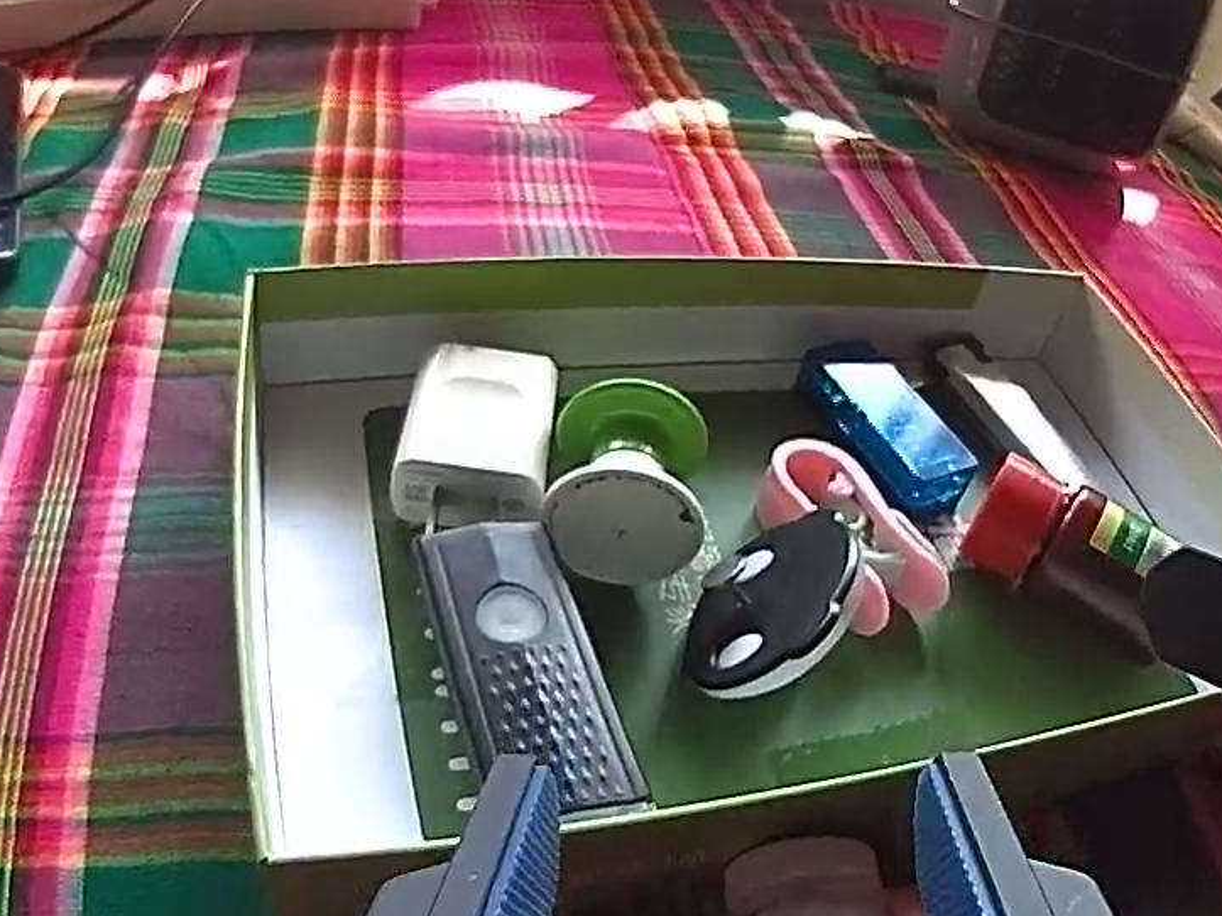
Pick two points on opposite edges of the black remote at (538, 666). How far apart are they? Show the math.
True size ≈ 2.7 cm
Opposite edges: (456, 699), (592, 645)
Size in pixels = √((592 − 456)² + (699 − 645)²) = 146 px
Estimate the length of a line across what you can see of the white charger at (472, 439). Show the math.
True size ≈ 3.3 cm
Opposite edges: (402, 431), (551, 448)
Size in pixels = √((551 − 402)² + (448 − 431)²) = 150 px
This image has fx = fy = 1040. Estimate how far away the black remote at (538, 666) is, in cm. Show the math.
Depth = focal length × true size / size in pixels = 1040 × 2.7 / 146 = 19.2 cm
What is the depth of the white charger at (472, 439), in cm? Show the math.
Depth = focal length × true size / size in pixels = 1040 × 3.3 / 150 = 22.9 cm
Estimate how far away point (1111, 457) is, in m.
0.305
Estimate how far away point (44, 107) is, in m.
0.321
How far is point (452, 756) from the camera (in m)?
0.188
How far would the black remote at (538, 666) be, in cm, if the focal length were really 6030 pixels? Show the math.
Depth = focal length × true size / size in pixels = 6030 × 2.7 / 146 = 111.5 cm
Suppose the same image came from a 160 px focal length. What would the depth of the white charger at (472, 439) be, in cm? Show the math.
Depth = focal length × true size / size in pixels = 160 × 3.3 / 150 = 3.5 cm
